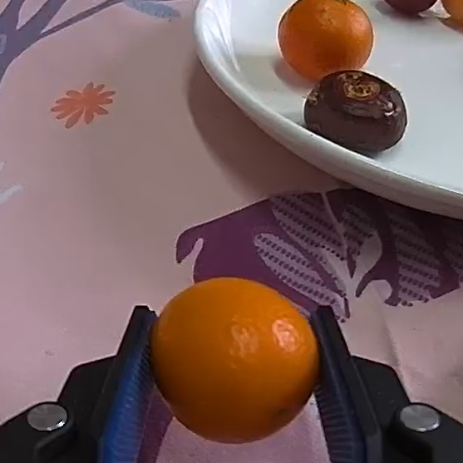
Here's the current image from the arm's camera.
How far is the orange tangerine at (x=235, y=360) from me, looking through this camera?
0.096 metres
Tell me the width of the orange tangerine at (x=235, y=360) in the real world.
0.035 metres
